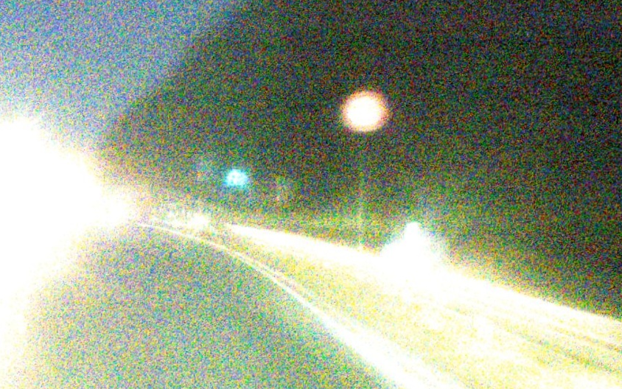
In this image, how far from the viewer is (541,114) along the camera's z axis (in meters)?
23.3

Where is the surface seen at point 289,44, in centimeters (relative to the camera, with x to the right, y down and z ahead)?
(-36, -230, 1918)

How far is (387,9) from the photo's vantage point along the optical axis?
19.1m

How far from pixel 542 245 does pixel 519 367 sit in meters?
12.6

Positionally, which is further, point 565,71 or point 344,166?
point 565,71

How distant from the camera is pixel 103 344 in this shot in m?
13.4

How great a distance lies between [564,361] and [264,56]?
441 inches

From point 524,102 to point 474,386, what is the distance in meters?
14.6

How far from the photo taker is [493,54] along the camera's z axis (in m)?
19.2

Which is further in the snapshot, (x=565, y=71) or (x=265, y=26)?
(x=565, y=71)

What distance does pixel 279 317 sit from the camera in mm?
19270

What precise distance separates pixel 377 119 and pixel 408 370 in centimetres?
838

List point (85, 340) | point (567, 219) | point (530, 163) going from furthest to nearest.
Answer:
1. point (530, 163)
2. point (567, 219)
3. point (85, 340)

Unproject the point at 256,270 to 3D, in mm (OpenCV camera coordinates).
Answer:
(-898, 1179, 19319)

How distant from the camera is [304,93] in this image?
1928cm

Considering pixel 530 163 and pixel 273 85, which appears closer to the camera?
pixel 273 85

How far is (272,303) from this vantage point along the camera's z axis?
1929cm

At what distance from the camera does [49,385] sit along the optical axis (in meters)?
10.1

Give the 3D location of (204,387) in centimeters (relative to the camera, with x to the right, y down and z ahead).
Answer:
(-90, 155, 996)

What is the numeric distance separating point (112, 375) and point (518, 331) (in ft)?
11.9

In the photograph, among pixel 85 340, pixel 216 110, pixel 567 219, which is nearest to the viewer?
pixel 85 340

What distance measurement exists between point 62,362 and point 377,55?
9250 millimetres

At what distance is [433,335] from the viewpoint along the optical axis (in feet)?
40.6
